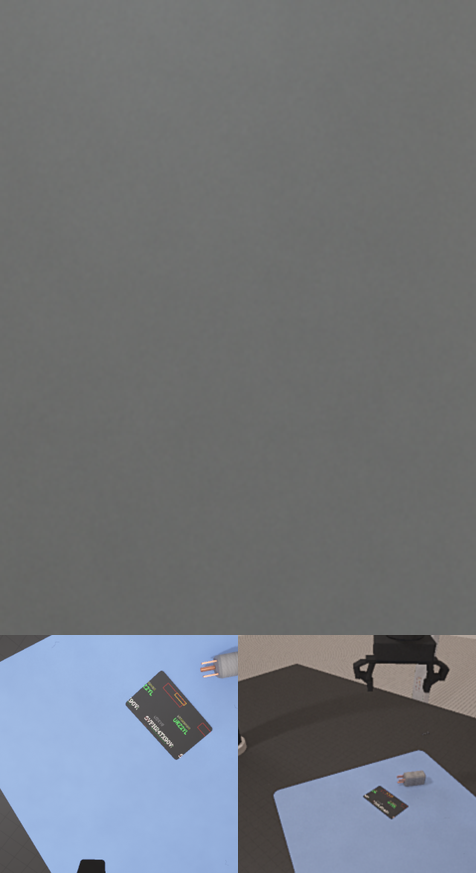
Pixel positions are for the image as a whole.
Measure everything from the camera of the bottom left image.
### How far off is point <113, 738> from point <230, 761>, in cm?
13.4

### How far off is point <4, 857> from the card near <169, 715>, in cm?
27.0

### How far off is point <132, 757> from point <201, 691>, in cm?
10.5

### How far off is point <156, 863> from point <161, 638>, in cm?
26.3

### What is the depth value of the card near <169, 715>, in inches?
13.8

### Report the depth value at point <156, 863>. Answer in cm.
40.0

